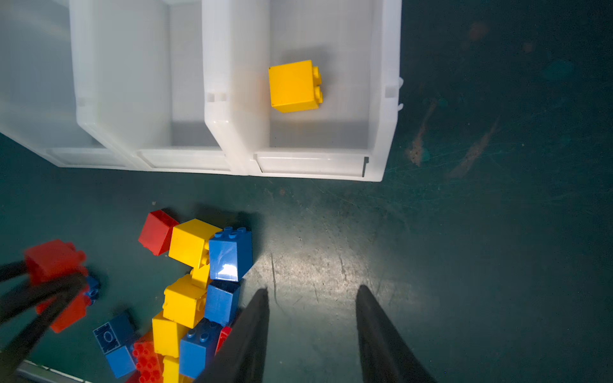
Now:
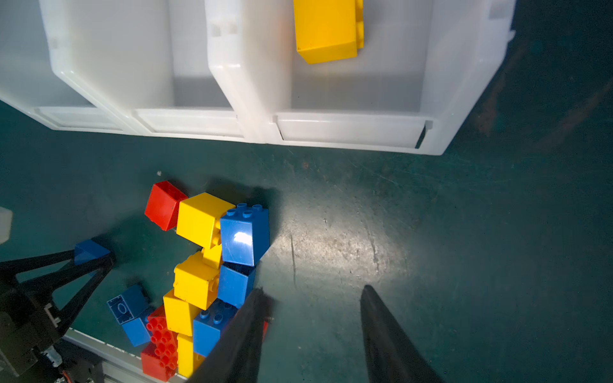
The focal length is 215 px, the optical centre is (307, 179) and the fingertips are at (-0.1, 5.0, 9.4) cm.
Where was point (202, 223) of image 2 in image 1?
[192, 245]
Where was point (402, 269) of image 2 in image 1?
[365, 278]
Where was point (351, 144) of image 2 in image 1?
[315, 175]
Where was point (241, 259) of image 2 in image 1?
[228, 276]
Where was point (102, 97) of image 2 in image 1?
[114, 141]
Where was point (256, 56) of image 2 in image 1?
[241, 113]
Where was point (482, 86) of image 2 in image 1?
[391, 136]
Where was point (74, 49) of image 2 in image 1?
[97, 106]
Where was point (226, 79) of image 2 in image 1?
[217, 130]
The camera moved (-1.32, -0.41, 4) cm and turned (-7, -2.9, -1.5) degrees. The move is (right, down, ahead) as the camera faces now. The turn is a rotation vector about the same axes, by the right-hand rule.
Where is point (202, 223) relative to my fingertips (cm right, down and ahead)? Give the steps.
In image 1: (192, 245)
Lens distortion: small, but non-square pixels can throw off triangulation
Estimated depth ≈ 19.3 cm
Right of the camera ≈ -9.4 cm
Down from the camera ≈ 3.8 cm
From the fingertips = (right, down, depth) - fingertips = (-9.4, 3.8, 19.3) - (-0.1, 5.0, 9.4) = (-9.3, -1.2, 9.9) cm
Would the fingertips close on that exact spot? no
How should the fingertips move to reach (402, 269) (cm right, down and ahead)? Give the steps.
In image 1: (365, 278)
Lens distortion: small
Corrected for the turn = (365, 278) rotated by (7, 2.9, 1.5) degrees = (372, 250)
Disparity in x = 372 - 402 = -30 px
Pixels from centre = 372 - 307 = 65 px
Depth = (focal length * move right - pixels from centre * move ahead) / disparity = (215 * (-1.32) - 65 * 4) / (-30) = (-283.8 - 260) / (-30) = -543.8 / (-30) = 18.1 cm
Right of the camera ≈ 8.0 cm
Down from the camera ≈ 7.1 cm
From the fingertips = (right, down, depth) - fingertips = (8.0, 7.1, 18.1) - (-0.1, 5.0, 9.4) = (8.1, 2.1, 8.7) cm
Would the fingertips close on that exact spot? no
